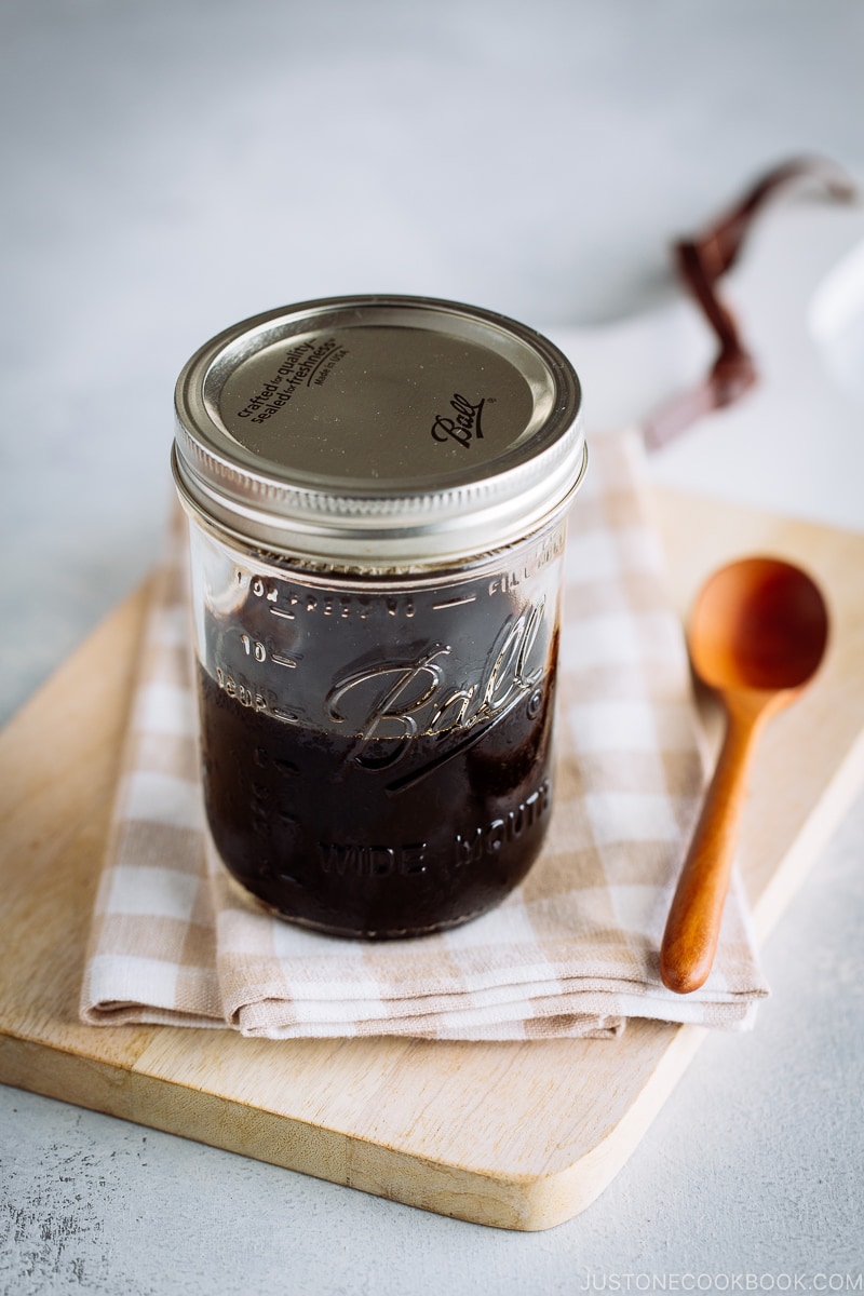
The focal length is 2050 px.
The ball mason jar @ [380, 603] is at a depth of 409 mm.
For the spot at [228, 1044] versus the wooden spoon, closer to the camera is the spot at [228, 1044].
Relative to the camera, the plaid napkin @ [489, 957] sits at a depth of 458 mm.
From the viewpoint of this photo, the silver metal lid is 418 mm away.
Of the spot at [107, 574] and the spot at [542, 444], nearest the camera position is the spot at [542, 444].
